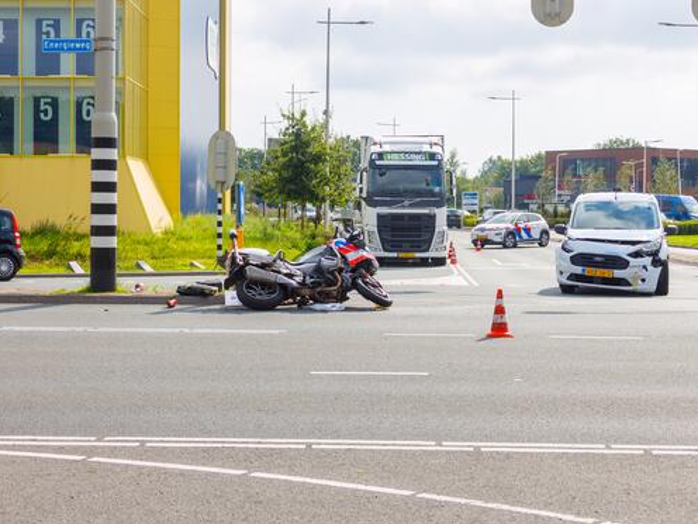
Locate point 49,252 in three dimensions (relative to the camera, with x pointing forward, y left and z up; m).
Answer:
(31.16, 7.73, 0.24)

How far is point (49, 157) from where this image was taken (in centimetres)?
3616

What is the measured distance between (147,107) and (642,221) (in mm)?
24080

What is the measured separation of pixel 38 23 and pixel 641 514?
3383 cm

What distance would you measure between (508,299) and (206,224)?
23764mm

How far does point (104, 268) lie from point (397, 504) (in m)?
13.8

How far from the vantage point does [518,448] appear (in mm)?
7418

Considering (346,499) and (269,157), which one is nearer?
(346,499)

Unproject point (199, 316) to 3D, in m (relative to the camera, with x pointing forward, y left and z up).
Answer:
(16.50, 2.05, -0.74)

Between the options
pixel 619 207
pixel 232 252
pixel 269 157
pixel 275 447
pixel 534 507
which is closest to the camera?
pixel 534 507

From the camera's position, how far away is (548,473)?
673 cm

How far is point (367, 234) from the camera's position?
33461 millimetres

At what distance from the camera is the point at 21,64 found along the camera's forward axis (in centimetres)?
3645

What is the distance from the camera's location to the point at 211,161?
2705 cm

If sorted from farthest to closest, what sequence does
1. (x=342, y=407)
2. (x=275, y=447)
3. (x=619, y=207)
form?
1. (x=619, y=207)
2. (x=342, y=407)
3. (x=275, y=447)

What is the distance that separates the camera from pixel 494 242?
49.6m

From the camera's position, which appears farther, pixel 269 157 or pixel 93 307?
pixel 269 157

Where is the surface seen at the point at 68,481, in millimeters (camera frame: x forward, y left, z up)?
(6538, 1520, -1185)

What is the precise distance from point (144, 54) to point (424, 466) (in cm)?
3705

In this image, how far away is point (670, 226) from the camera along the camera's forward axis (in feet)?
81.7

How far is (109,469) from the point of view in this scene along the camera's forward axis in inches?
268

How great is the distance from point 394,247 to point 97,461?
26300 millimetres

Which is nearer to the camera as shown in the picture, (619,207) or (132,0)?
(619,207)
